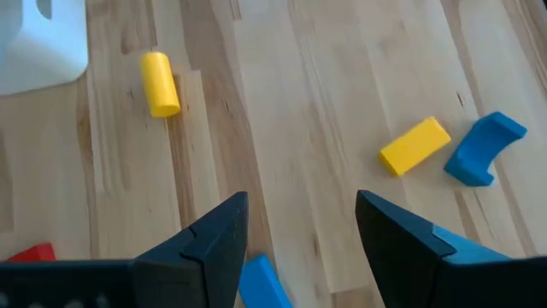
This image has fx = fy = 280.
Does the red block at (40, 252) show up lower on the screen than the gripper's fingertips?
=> Yep
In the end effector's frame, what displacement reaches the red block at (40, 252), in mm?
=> Left: 251 mm, down: 133 mm and forward: 127 mm
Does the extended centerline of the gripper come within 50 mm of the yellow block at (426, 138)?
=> Nope
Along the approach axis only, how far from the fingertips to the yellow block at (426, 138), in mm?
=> 152 mm
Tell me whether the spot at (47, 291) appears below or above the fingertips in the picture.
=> Below
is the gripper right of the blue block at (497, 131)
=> Nope
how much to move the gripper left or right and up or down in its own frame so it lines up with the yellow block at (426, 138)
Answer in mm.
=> Right: 127 mm and down: 20 mm
